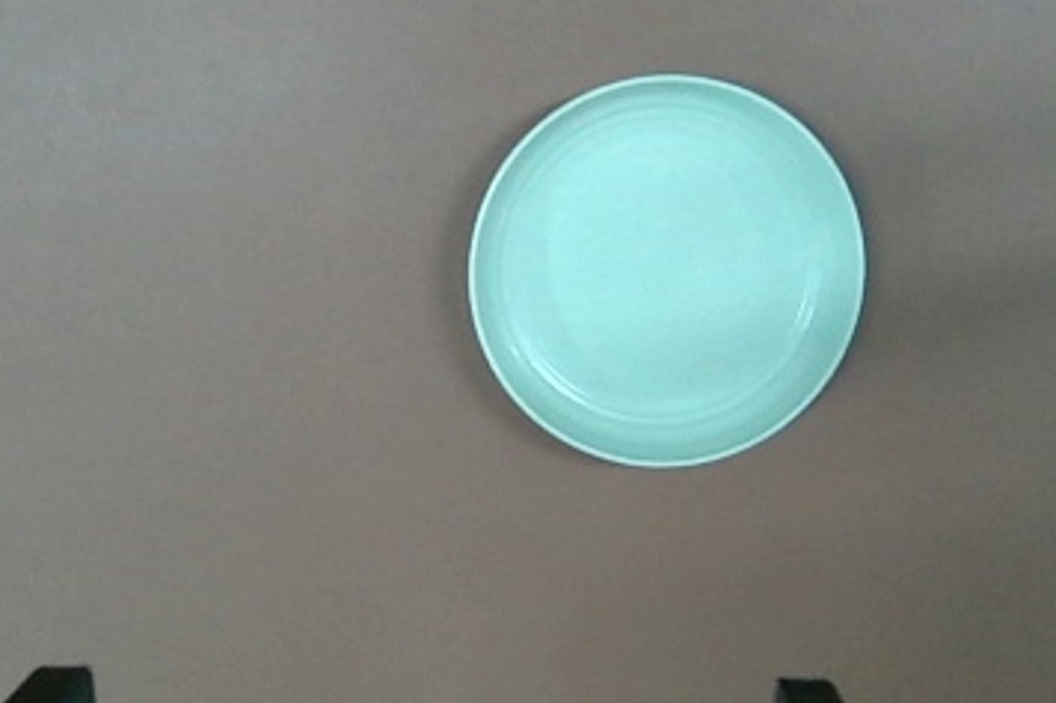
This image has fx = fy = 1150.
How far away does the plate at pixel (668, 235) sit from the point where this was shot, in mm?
595 millimeters
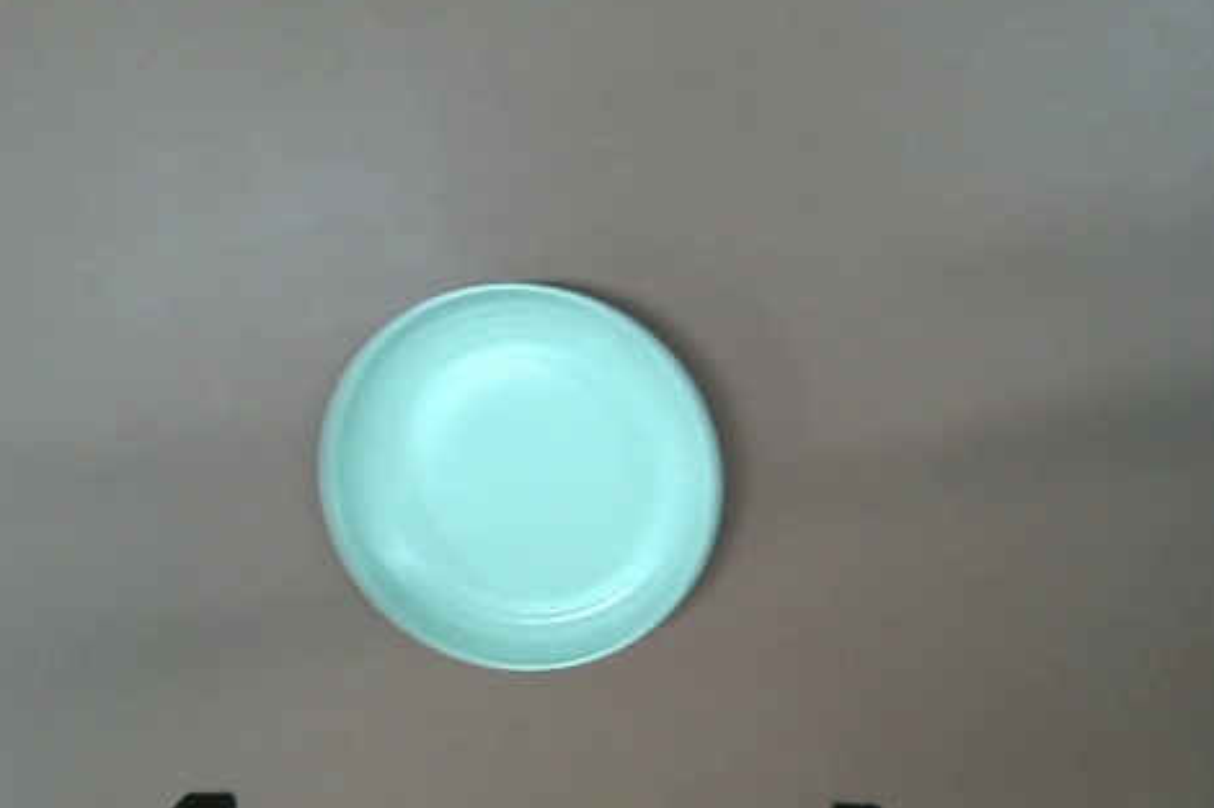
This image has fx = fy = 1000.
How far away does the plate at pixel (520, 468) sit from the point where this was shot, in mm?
519 millimeters
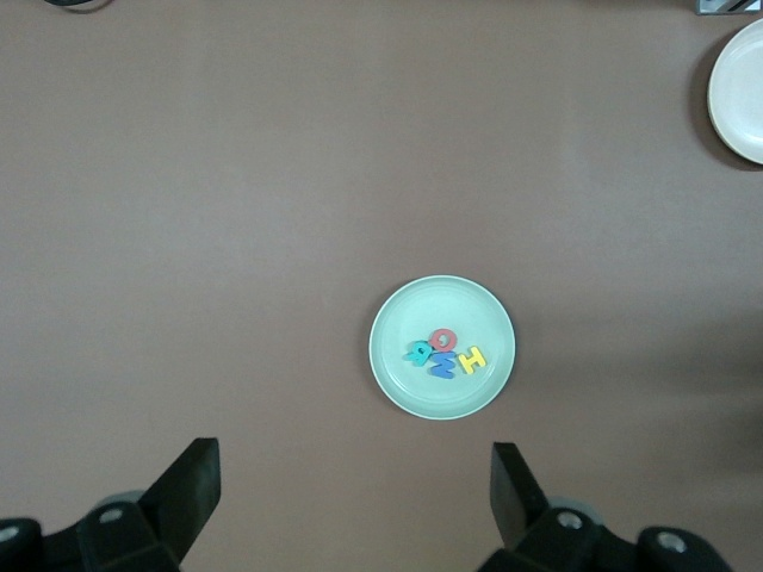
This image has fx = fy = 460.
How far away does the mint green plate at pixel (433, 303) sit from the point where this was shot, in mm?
647 millimeters
